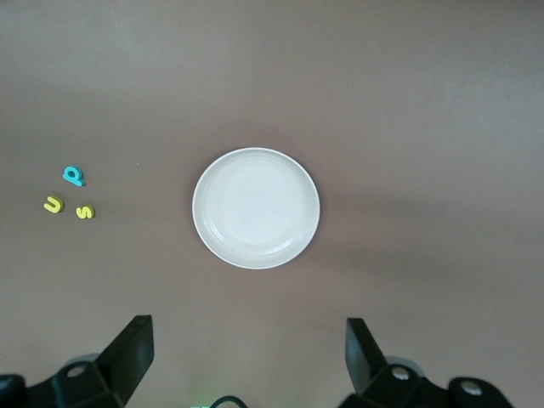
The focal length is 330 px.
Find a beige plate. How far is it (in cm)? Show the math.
Location: (256, 208)
Endpoints: (192, 208), (320, 208)
Size in pixels = 320 − 192 = 128 px
Actual size ≈ 20.1 cm
Distance = focal length × actual size ÷ size in pixels = 330 × 20.1 ÷ 128 = 51.8 cm
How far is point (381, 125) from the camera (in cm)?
49.9
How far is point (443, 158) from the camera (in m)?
0.512
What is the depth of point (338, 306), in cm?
58.7
